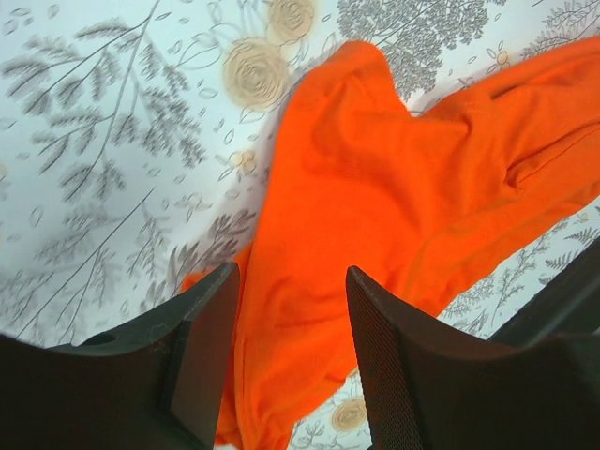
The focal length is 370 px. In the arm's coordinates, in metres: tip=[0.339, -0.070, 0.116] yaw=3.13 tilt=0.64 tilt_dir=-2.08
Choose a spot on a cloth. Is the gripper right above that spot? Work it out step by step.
Cloth: pixel (422, 202)
Going straight down, the gripper lands at: (238, 207)
Gap right in the picture ≈ 0.117 m
Gap up in the picture ≈ 0.002 m
Picture right, in the arm's axes = (cos(yaw), sin(yaw)) = (cos(3.13), sin(3.13)) = (-1.000, 0.012)
Picture up, in the arm's axes = (-sin(yaw), cos(yaw)) = (-0.012, -1.000)
Move = gap right × picture right + gap up × picture up = 0.117 × (-1.000, 0.012) + 0.002 × (-0.012, -1.000) = (-0.117, -0.001) m
Goal = tip + move = (0.339, -0.070) + (-0.117, -0.001) = (0.222, -0.071) m
Distance to move = √((-0.117)² + (-0.001)²) = 0.117 m
Lined up (within 0.02 m)? 0.117 ≥ 0.02, so no
